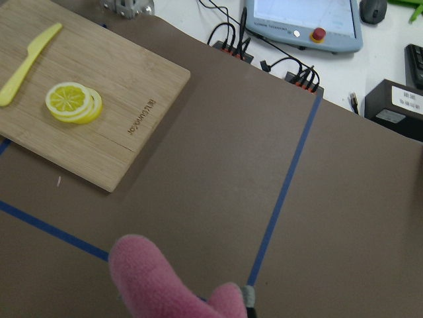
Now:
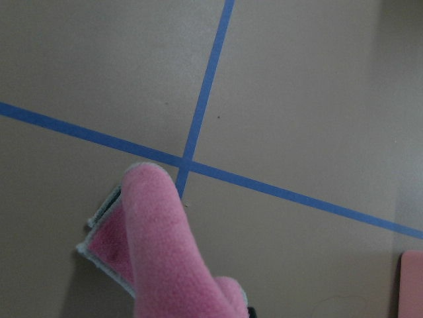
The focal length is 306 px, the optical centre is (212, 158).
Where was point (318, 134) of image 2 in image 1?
[352, 308]
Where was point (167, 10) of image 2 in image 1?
[237, 203]
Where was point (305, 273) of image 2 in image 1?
out of view
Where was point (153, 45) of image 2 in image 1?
[225, 228]
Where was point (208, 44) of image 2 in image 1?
[264, 228]
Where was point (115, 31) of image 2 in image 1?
[202, 218]
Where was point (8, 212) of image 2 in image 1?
out of view
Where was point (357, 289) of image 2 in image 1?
out of view
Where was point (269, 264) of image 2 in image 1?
out of view
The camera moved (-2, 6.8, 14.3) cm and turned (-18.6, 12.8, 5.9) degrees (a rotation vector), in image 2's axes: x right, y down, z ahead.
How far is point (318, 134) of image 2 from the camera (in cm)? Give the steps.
Match in image 1: (352, 308)
Lens distortion: small
With the camera's turn undone = (352, 308) rotated by (18.6, -12.8, -5.9) degrees = (275, 183)
Parallax in y = 183 - 134 = 49 px
Pixels from centre = 183 - 158 = 25 px
Depth = (focal length * move down - pixels from centre * move ahead) / parallax = (306 * 6.8 - 25 * 14.3) / 49 = (2080.8 - 357.5) / 49 = 1723.3 / 49 = 35.2 cm
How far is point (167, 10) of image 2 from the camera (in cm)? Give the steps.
Match in image 1: (237, 203)
Lens distortion: small
With the camera's turn undone = (237, 203) rotated by (18.6, -12.8, -5.9) degrees = (167, 103)
Parallax in y = 103 - 10 = 93 px
Pixels from centre = 103 - 158 = -55 px
Depth = (focal length * move down - pixels from centre * move ahead) / parallax = (306 * 6.8 - (-55) * 14.3) / 93 = (2080.8 - (-786.5)) / 93 = 2867.3 / 93 = 30.8 cm
